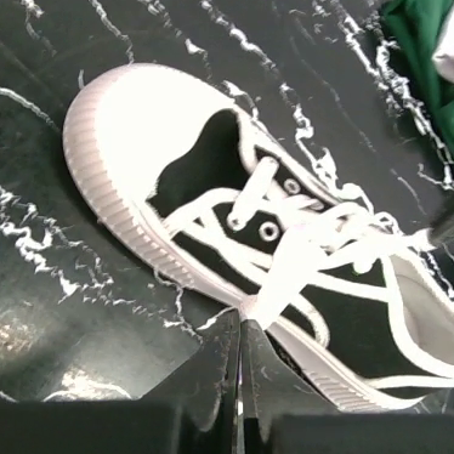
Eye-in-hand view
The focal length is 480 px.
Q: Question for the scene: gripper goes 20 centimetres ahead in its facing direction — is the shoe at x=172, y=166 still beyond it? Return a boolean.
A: false
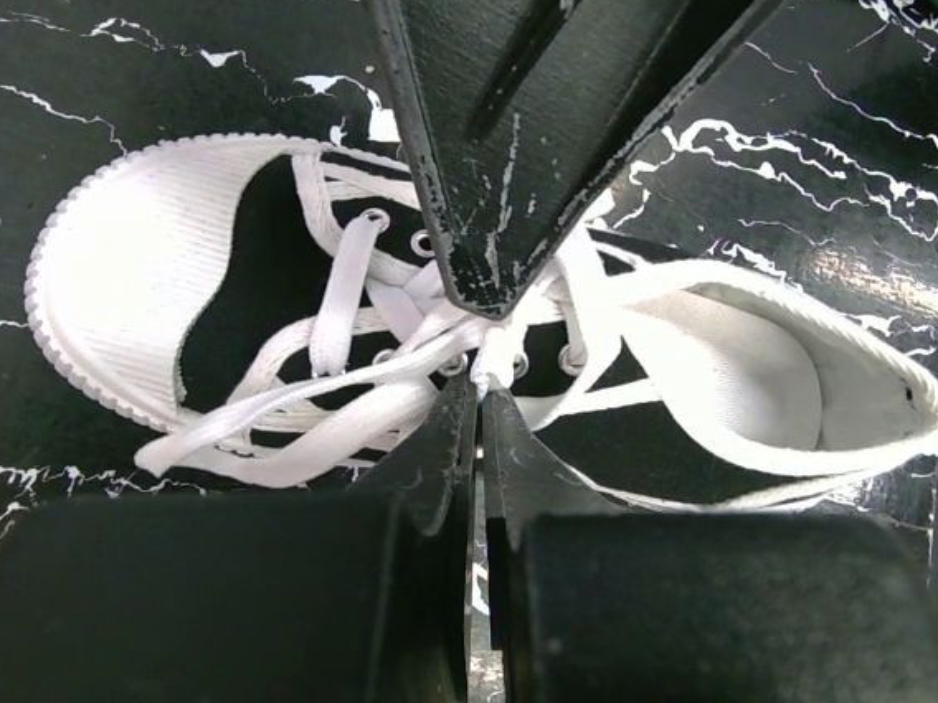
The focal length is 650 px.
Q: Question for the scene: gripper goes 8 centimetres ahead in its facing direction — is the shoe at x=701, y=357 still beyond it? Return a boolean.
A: false
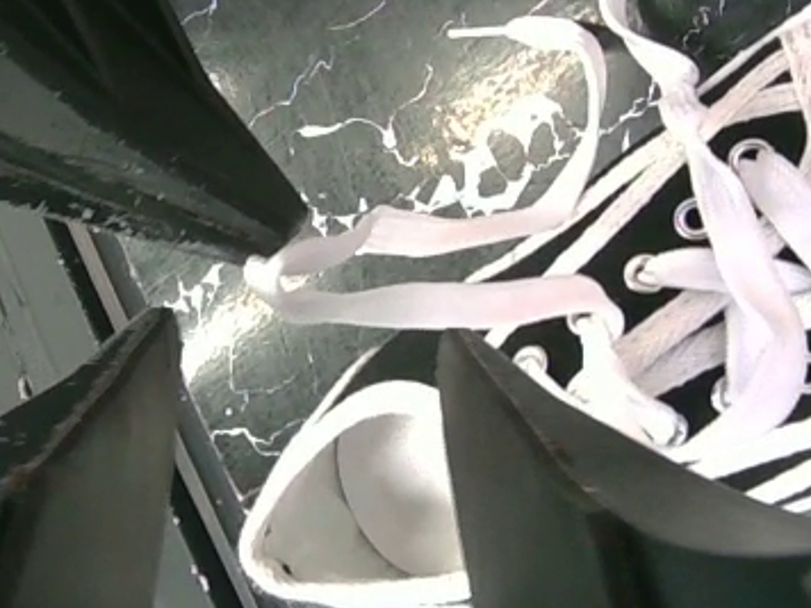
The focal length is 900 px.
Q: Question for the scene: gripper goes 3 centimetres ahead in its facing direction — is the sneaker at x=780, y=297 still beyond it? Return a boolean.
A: false
